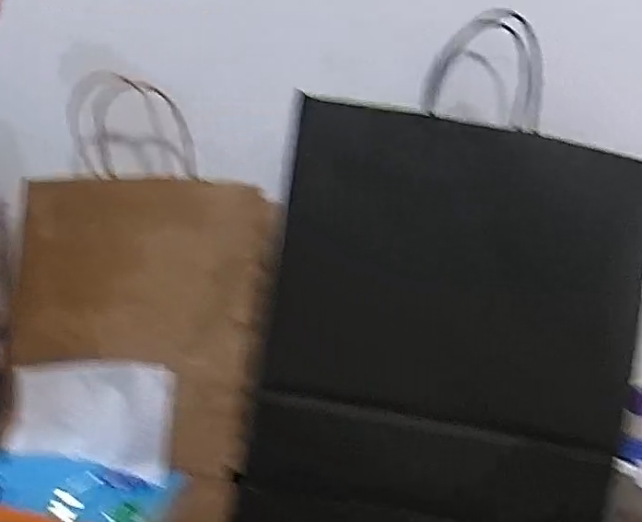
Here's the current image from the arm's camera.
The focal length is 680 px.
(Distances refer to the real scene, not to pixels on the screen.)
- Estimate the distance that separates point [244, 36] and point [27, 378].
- roughly 13.2 inches
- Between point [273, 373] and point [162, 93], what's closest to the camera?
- point [273, 373]
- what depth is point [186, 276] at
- roughly 19.9 inches
